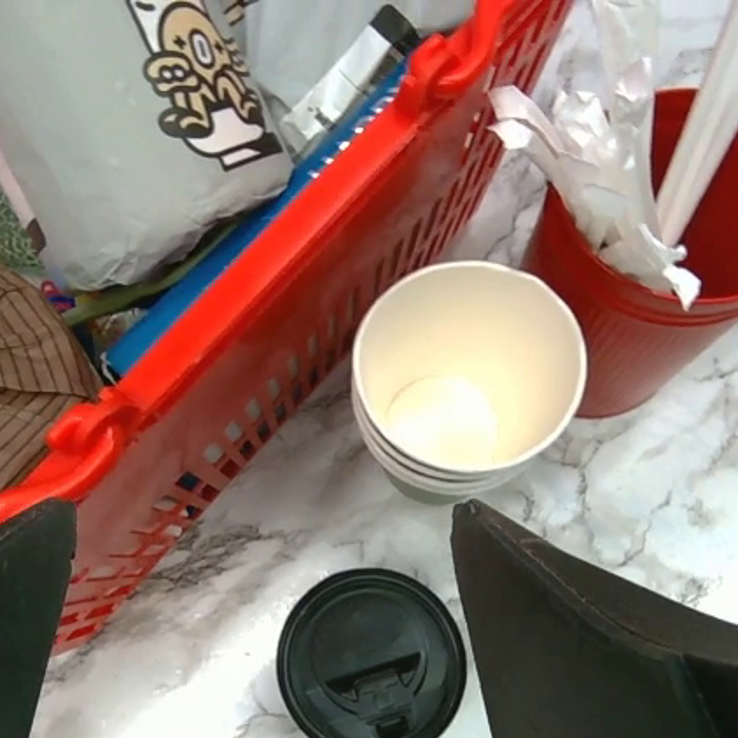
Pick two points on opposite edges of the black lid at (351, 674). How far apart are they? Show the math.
Actual size ≈ 9.3 cm
Edge pixels: (287, 707), (453, 624)
Size in pixels = √((453 - 287)² + (707 - 624)²) = 186 px
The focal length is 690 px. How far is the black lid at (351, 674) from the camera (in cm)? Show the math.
Depth = focal length · actual size / size in pixels = 690 · 9.3 / 186 = 34.5 cm
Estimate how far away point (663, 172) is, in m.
0.32
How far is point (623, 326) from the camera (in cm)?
29.9
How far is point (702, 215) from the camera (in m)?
0.34
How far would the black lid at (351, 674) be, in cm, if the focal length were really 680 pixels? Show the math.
Depth = focal length · actual size / size in pixels = 680 · 9.3 / 186 = 34.0 cm
